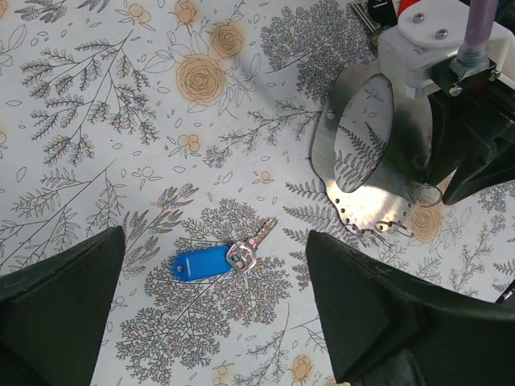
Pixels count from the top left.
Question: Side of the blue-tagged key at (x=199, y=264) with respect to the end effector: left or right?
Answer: left

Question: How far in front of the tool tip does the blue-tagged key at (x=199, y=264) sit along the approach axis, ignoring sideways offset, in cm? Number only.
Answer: 4.7

